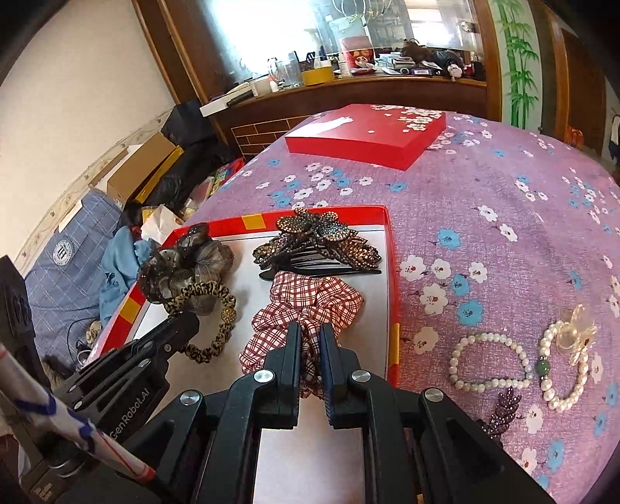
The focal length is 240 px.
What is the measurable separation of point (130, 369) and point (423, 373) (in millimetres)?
175

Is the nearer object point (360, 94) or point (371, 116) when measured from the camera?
point (371, 116)

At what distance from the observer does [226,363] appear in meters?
0.165

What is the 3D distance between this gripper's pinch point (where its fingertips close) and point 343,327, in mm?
27

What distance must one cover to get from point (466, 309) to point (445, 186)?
0.169m

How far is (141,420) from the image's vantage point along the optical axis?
0.070 metres

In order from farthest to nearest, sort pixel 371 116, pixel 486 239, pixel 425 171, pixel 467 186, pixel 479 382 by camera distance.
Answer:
pixel 371 116, pixel 425 171, pixel 467 186, pixel 486 239, pixel 479 382

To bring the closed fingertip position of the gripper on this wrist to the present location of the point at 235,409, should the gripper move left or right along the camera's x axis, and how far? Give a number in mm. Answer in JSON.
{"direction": "left", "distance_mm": 22}

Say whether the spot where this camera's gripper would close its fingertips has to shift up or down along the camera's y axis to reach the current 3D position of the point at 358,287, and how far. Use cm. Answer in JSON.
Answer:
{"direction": "up", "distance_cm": 2.1}

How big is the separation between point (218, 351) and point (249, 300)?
0.171 ft

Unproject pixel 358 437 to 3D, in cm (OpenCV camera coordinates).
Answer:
(3.1, 10.1, 11.3)

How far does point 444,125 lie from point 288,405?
51.3cm

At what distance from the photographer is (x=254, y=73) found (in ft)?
2.773

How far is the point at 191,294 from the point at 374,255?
0.151 m

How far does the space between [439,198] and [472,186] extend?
0.061 meters

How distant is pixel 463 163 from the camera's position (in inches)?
10.53

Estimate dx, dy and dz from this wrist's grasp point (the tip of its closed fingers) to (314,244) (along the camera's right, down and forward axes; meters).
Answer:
(0.004, -0.052, 0.038)

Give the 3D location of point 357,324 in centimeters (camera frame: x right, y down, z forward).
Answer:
(3.6, 4.0, 16.2)

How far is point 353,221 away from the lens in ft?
0.710

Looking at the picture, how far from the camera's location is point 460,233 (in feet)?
0.632

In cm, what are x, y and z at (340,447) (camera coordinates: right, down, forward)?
(2.1, 10.7, 11.0)

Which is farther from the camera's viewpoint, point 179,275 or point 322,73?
point 322,73

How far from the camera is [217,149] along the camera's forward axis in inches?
41.77

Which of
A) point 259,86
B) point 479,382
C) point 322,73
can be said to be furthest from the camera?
point 259,86

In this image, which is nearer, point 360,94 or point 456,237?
point 456,237

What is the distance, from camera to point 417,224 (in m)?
0.216

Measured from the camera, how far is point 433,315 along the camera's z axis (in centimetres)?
15.4
